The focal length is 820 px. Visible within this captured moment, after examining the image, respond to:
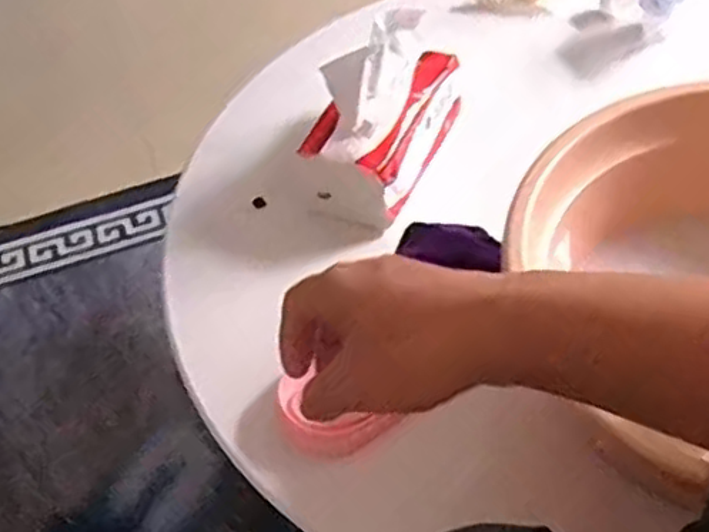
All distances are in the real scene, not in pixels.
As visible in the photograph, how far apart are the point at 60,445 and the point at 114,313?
0.224 m

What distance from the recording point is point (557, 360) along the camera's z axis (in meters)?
0.301

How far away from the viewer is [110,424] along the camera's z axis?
1.166 m

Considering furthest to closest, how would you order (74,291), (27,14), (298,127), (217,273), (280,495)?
(27,14)
(74,291)
(298,127)
(217,273)
(280,495)

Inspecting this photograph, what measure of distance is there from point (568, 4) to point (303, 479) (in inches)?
25.29

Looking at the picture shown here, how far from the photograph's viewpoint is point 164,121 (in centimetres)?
224.9

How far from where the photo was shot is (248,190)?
0.801 metres

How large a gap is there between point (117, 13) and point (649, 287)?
207.3 centimetres

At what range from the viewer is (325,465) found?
62.0 centimetres

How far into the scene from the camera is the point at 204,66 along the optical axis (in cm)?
225.3

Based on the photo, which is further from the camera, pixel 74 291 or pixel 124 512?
pixel 74 291

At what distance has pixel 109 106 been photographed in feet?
7.151

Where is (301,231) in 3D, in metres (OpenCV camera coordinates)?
(-0.047, -0.030, 0.768)

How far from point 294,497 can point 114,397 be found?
664 millimetres

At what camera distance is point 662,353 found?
0.932ft

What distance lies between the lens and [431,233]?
680mm

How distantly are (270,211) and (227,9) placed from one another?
1586mm

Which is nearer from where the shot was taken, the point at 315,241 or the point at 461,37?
the point at 315,241

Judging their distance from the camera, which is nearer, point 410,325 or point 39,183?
point 410,325

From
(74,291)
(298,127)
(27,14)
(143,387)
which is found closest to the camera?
(298,127)

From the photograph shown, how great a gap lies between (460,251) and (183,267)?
0.253 metres

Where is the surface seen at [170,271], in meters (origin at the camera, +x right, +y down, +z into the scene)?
(-0.163, 0.007, 0.751)

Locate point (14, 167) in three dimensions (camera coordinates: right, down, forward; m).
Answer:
(-0.807, -0.228, 2.064)
